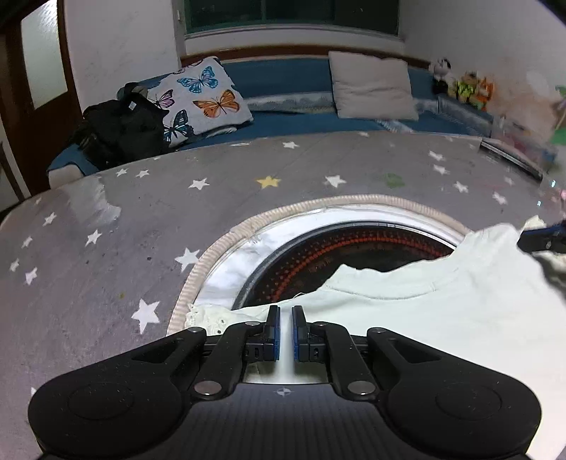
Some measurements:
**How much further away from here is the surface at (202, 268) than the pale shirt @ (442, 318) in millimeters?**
41

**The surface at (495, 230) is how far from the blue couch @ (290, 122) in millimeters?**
1348

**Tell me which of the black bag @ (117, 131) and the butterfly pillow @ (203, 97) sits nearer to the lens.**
black bag

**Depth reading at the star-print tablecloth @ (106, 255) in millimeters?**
213

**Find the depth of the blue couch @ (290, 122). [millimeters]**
1357

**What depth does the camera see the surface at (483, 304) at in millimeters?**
165

